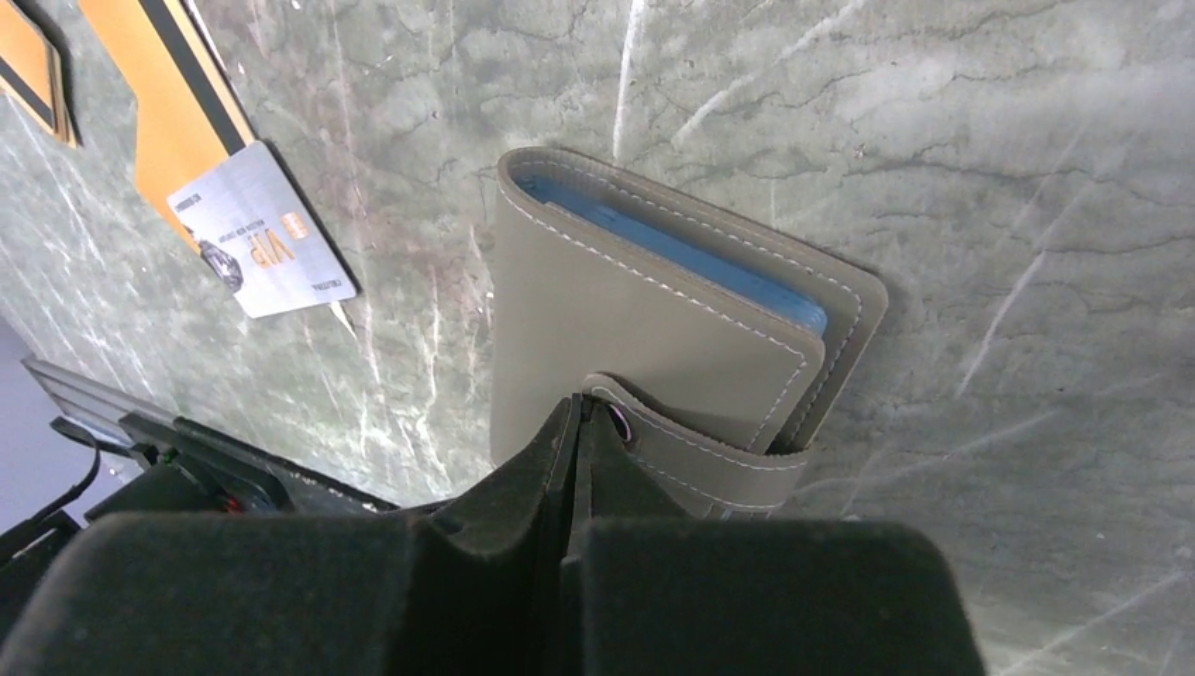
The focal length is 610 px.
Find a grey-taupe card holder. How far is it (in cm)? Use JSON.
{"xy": [670, 309], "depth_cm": 11.8}
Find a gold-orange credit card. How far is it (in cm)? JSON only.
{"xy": [192, 126], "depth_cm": 17.1}
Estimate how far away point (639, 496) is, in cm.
8.5
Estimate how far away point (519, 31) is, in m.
0.106
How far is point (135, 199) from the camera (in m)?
0.215
